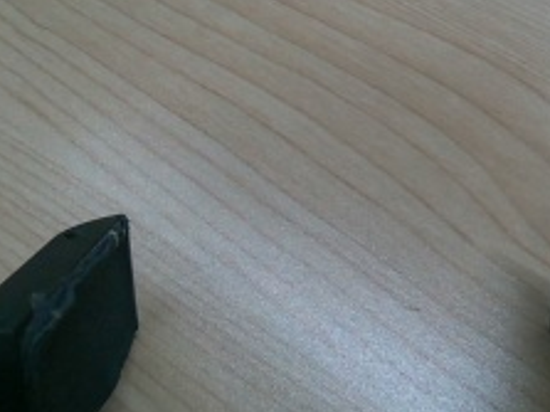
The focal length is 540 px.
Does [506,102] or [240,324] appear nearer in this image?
[240,324]

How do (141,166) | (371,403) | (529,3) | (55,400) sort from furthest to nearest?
(529,3) > (141,166) > (371,403) > (55,400)

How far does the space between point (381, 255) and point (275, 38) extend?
66mm

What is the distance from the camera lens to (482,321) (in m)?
0.101

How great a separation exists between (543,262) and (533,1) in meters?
0.079

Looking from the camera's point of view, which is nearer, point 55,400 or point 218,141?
point 55,400

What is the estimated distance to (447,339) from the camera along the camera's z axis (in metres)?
0.100

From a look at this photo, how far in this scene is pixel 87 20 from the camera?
0.480 ft

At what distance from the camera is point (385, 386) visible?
0.316ft

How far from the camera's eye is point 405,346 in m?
0.100

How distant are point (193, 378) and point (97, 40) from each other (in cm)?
9.2

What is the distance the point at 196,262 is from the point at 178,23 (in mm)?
70

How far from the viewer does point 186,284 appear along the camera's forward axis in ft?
0.354

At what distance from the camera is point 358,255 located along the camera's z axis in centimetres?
10.9

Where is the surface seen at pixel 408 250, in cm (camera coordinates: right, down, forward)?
(2.7, 0.9, 10.9)

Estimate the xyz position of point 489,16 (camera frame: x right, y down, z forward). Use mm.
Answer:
(57, -51, 141)

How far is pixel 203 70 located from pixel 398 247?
6.6cm

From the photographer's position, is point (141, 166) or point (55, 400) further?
point (141, 166)

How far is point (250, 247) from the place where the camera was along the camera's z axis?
0.111 meters

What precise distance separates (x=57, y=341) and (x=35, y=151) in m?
0.074

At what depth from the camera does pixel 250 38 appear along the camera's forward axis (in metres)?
0.140

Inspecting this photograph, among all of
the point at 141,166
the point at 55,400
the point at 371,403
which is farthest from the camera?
the point at 141,166

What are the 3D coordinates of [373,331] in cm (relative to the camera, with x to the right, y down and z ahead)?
(1.9, 2.4, 10.1)
